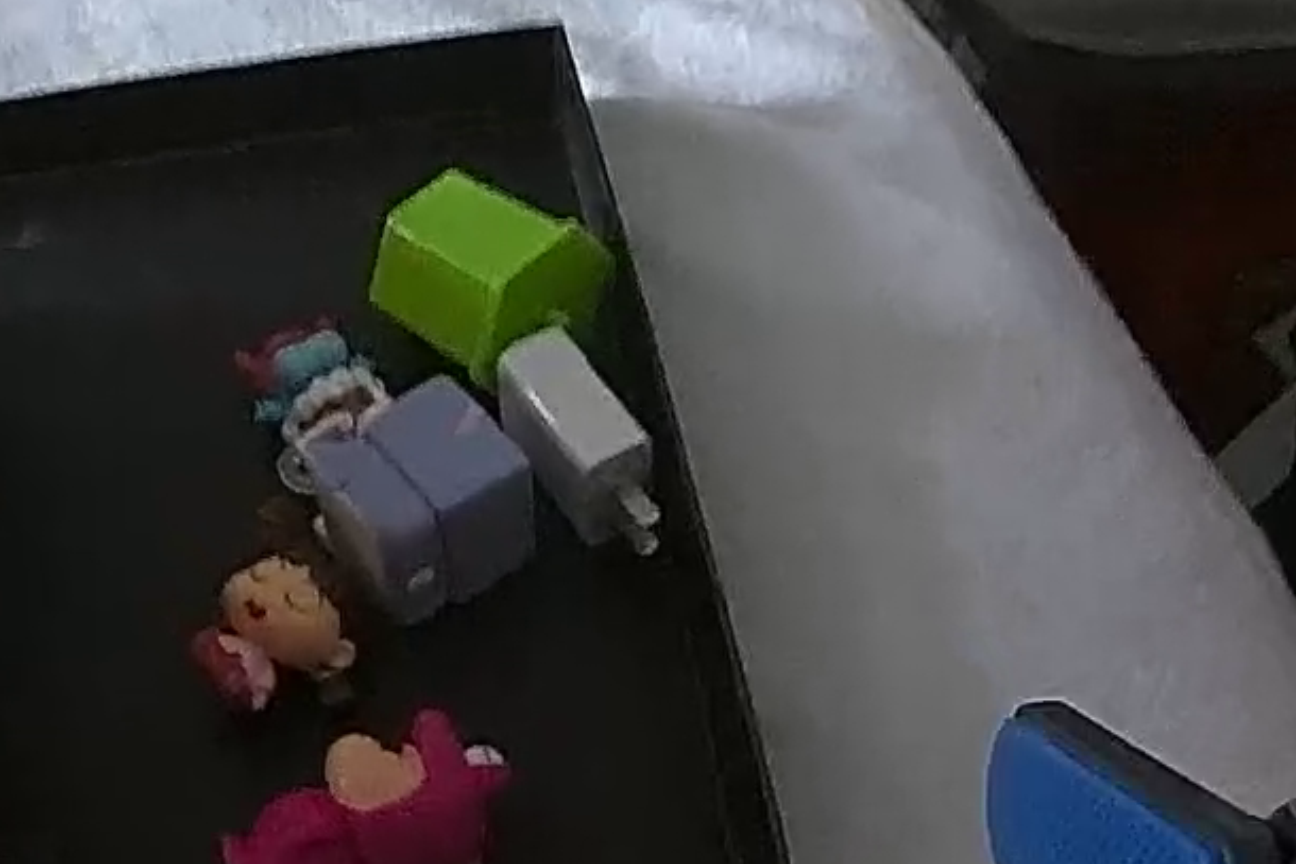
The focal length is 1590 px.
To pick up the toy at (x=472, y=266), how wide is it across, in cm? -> It measures about 5.5 cm.
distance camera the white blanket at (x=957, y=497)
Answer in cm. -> Roughly 39.9 cm.
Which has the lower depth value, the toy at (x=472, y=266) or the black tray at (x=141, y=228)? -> The toy is the nearer one.
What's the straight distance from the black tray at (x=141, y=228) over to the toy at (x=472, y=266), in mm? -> 141 mm
